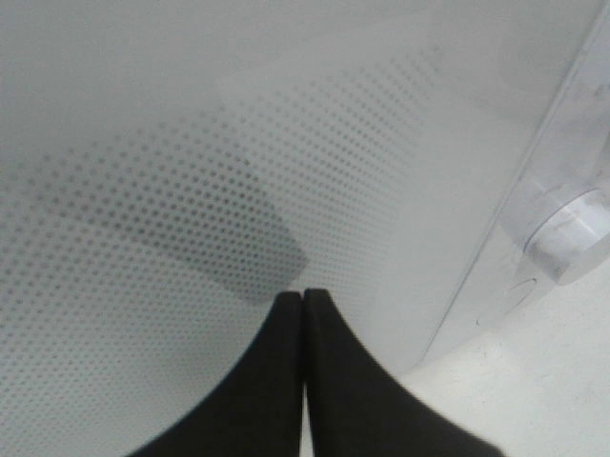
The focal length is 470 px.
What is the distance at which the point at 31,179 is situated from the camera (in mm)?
79

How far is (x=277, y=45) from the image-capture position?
90 millimetres

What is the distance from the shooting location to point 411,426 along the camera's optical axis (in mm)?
63

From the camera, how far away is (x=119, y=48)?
7.5cm

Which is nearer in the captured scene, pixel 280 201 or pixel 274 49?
pixel 274 49

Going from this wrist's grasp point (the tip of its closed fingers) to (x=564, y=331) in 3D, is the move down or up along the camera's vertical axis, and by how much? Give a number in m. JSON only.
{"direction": "down", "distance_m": 0.044}

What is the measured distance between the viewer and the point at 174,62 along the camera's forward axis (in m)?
0.081

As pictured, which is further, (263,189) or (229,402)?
(263,189)

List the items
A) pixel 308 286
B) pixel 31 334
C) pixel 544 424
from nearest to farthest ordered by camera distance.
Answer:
1. pixel 31 334
2. pixel 308 286
3. pixel 544 424

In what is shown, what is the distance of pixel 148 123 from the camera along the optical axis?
0.277 ft

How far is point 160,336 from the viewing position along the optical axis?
118 millimetres

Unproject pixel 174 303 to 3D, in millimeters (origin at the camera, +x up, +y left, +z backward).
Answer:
(-23, 31, -114)

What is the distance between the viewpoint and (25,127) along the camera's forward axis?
0.244 feet

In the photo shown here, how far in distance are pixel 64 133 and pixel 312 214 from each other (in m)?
0.063

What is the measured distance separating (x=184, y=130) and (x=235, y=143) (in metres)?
0.012

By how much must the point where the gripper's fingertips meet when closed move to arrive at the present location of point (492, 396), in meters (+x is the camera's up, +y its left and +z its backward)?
(-0.073, -0.105, -0.143)

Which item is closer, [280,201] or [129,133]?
[129,133]

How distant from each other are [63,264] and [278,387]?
0.049m

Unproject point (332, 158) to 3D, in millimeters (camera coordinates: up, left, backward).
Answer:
(12, -7, -116)

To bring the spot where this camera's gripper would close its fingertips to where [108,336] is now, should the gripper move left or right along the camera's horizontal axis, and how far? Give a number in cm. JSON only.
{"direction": "left", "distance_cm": 4.5}

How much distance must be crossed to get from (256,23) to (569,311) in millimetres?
290

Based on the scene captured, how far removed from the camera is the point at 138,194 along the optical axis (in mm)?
92

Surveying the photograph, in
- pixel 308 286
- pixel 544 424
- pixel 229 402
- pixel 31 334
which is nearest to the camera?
pixel 229 402

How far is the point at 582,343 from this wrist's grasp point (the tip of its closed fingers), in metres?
0.237

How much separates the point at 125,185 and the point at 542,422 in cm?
26.1

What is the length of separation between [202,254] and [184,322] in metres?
0.022

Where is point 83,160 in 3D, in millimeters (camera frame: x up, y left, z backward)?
(8, 38, -82)
